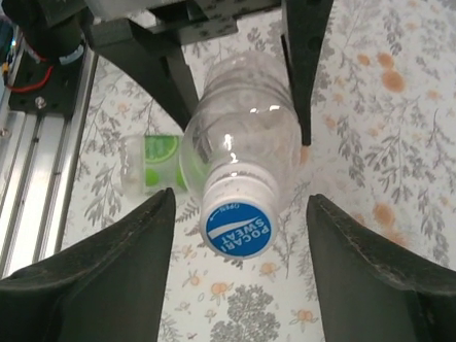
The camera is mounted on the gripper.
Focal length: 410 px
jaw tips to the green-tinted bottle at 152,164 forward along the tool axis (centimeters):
17
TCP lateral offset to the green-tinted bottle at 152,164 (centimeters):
9 to the left
